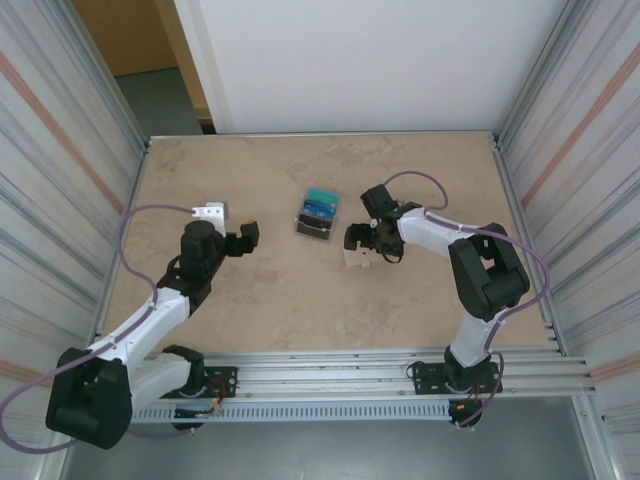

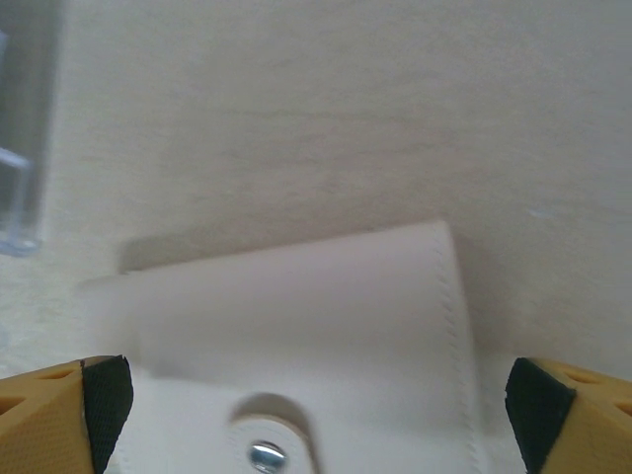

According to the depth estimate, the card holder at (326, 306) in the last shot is 106 millimetres from the camera.
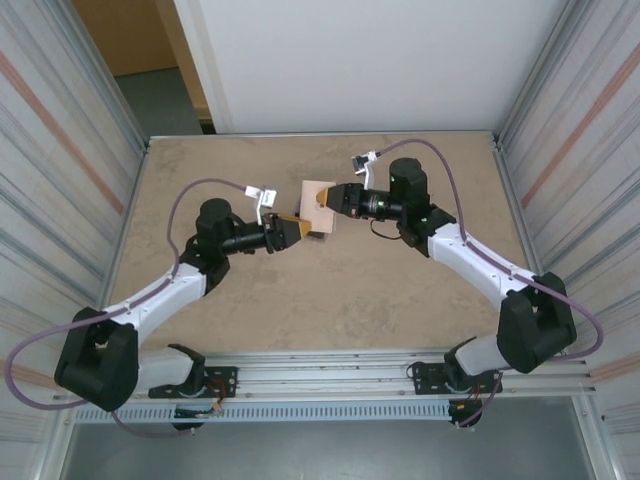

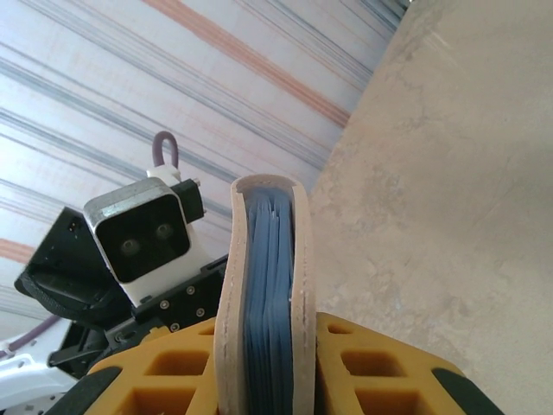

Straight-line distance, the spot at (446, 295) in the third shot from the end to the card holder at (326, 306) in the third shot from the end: 32 millimetres.
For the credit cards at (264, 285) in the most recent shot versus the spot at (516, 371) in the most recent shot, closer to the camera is the credit cards at (264, 285) in the most recent shot.
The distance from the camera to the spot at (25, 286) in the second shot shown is 137 millimetres.
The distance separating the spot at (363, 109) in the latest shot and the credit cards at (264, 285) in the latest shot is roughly 644 millimetres.
